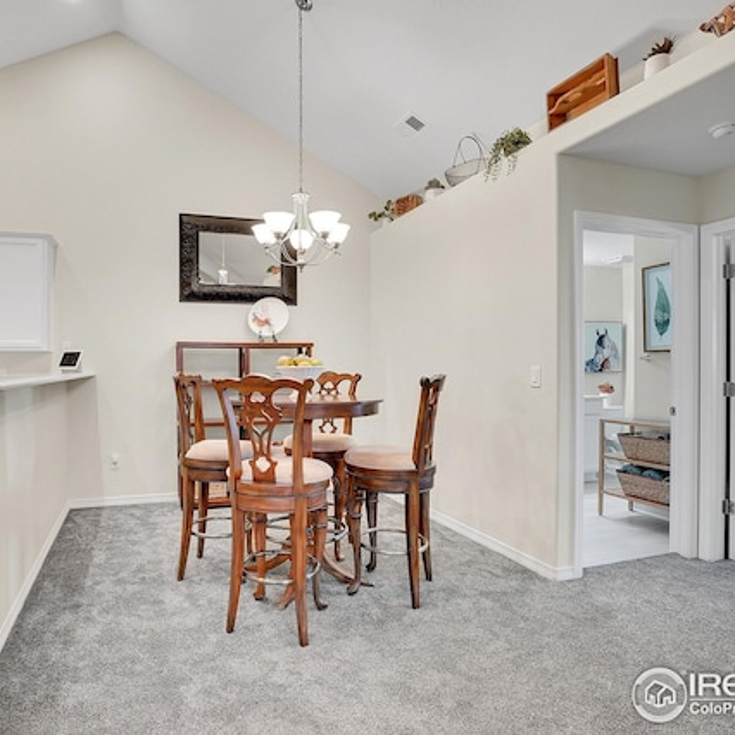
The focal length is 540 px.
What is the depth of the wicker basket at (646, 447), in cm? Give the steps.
Opposite edges: (621, 448), (670, 449)
True span ≈ 35.6 cm
Apparent span = √((670 - 621)² + (449 - 448)²) = 49 px
Depth = focal length × true span / apparent span = 540 × 35.6 / 49 = 392.3 cm
